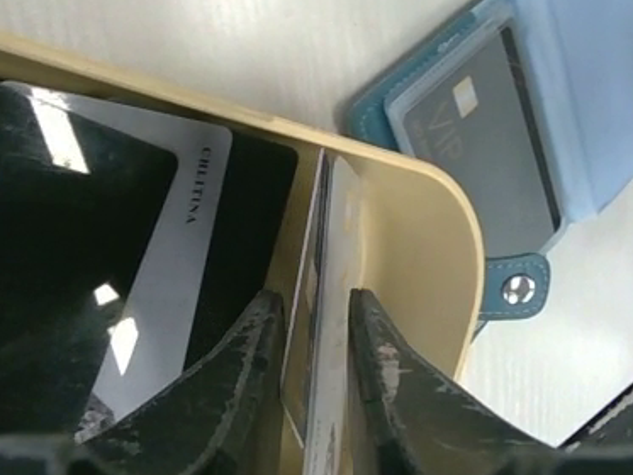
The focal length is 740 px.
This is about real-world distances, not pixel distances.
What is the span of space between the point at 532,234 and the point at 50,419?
0.176m

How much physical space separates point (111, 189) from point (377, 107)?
8.5 cm

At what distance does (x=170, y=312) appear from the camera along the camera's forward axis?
0.170 metres

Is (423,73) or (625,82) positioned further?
(625,82)

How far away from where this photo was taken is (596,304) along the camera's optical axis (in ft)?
1.056

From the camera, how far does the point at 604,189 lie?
279 millimetres

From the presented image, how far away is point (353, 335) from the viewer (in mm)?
113

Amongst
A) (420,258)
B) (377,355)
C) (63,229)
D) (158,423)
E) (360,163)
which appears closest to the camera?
(158,423)

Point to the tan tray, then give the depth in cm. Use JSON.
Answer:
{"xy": [408, 167], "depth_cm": 16.9}

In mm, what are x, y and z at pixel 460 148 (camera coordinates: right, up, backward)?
(45, 28, -229)

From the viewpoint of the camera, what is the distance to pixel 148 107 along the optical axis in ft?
0.507

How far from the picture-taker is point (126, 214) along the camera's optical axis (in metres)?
0.156

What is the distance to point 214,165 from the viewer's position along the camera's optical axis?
16.6 cm

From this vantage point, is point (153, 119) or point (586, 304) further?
point (586, 304)

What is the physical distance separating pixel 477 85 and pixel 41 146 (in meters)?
0.137

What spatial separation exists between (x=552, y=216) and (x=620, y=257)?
0.078 metres

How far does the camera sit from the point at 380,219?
0.197 m

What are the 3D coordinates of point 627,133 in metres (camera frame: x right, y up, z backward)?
(0.120, 0.040, -0.279)

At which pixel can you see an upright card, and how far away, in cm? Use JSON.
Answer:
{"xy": [335, 226], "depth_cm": 15.7}
